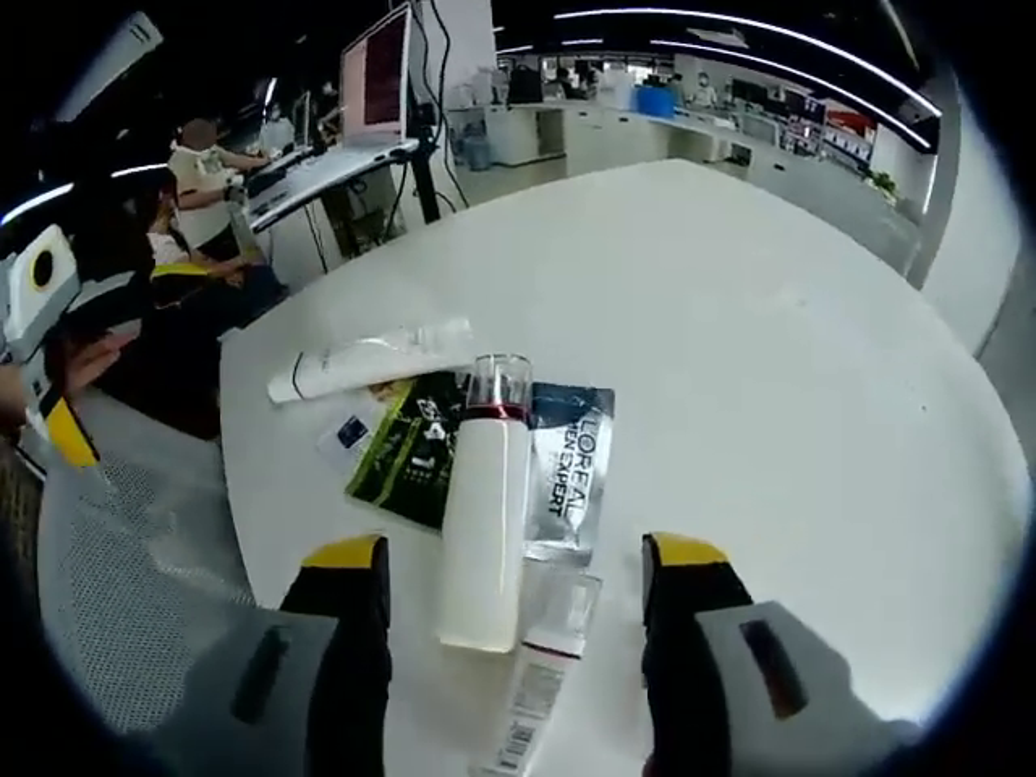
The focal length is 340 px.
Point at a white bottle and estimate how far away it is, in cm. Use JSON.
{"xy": [486, 526], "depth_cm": 14.1}
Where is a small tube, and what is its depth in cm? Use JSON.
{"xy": [543, 674], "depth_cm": 10.9}
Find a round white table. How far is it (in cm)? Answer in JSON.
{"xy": [777, 324], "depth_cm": 27.0}
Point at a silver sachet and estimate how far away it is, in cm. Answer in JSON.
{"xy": [578, 462], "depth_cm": 20.1}
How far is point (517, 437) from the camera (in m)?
0.173
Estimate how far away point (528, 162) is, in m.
3.039
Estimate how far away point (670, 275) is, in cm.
32.8
